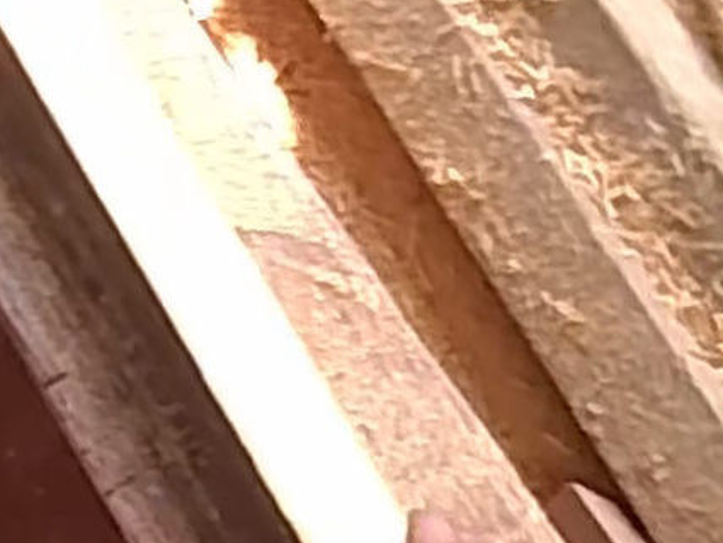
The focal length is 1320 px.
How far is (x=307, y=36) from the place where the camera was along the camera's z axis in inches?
39.24

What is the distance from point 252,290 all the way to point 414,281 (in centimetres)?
28.8

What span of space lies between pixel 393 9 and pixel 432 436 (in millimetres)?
313

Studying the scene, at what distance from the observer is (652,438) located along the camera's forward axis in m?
0.83

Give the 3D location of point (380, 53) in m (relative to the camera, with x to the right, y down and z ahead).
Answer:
(0.012, -0.151, 0.913)

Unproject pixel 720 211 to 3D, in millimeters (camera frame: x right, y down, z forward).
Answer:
(223, -38, 847)

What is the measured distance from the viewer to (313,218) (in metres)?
0.80

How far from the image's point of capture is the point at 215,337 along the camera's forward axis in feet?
2.18

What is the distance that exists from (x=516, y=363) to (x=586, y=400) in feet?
0.29

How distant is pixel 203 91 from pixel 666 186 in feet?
0.99

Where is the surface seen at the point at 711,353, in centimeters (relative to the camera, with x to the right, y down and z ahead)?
(21.7, 5.0, 84.5)

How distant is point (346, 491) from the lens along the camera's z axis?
641 mm

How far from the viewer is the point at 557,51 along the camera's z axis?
88.5cm

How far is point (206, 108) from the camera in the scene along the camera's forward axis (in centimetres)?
81.0

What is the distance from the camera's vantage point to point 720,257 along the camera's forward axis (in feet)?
2.79

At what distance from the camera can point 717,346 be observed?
845 mm

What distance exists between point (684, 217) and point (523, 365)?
153mm
